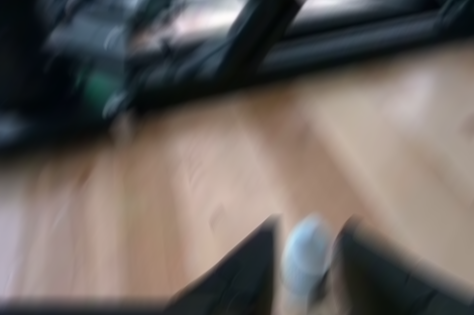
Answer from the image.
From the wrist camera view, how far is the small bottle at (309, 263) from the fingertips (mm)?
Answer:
My estimate: 12 mm.
